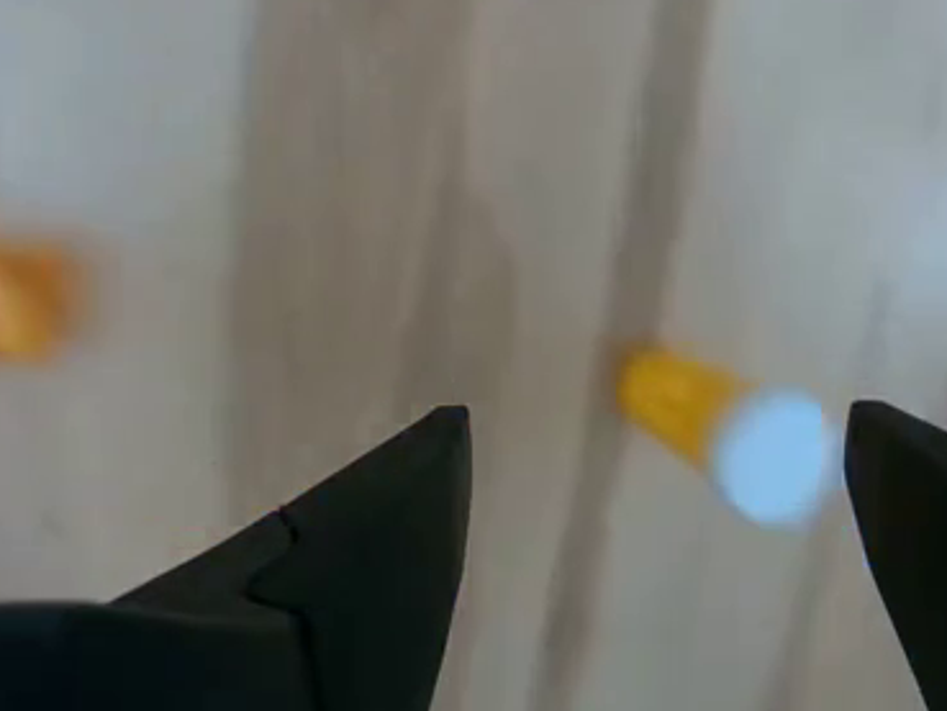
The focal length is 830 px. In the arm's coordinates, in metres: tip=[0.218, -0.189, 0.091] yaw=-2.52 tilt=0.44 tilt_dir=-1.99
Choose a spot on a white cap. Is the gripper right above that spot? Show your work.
White cap: pixel (776, 440)
Where the gripper would land: (473, 326)
Error right in the image ≈ 0.043 m
Error up in the image ≈ -0.014 m
Image right, in the arm's axes = (cos(yaw), sin(yaw)) = (cos(-2.52), sin(-2.52)) = (-0.813, -0.582)
Image up, in the arm's axes = (-sin(yaw), cos(yaw)) = (0.582, -0.813)
Move = error right · image right + error up · image up = 0.043 · (-0.813, -0.582) + (-0.014) · (0.582, -0.813) = (-0.043, -0.014) m
Target = tip + move = (0.218, -0.189) + (-0.043, -0.014) = (0.175, -0.203) m
Length of the move = √((-0.043)² + (-0.014)²) = 0.045 m
Lined up (within 0.02 m)? 0.045 ≥ 0.02, so no
